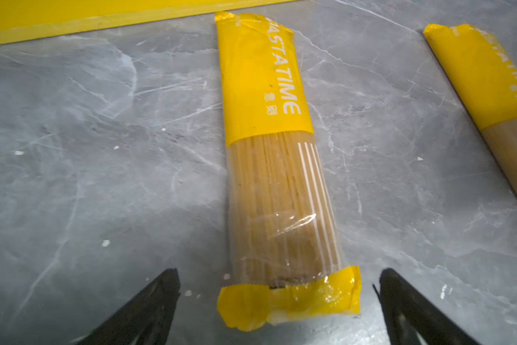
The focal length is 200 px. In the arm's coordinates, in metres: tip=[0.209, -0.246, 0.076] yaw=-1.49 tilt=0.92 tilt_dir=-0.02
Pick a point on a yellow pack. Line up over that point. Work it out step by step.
Yellow pack: at (500, 99)
Going straight down, the gripper lands at: (270, 279)
Gap right in the image ≈ 0.254 m
Gap up in the image ≈ 0.161 m
Image right, in the arm's axes = (cos(yaw), sin(yaw)) = (cos(-1.49), sin(-1.49)) = (0.081, -0.997)
Image up, in the arm's axes = (-sin(yaw), cos(yaw)) = (0.997, 0.081)
Move = gap right * image right + gap up * image up = 0.254 * (0.081, -0.997) + 0.161 * (0.997, 0.081) = (0.181, -0.240) m
Target = tip + move = (0.209, -0.246) + (0.181, -0.240) = (0.390, -0.486) m
Distance to move = sqrt(0.181^2 + (-0.240)^2) = 0.301 m
Lined up before moving (within 0.02 m)? 0.301 >= 0.02, so no
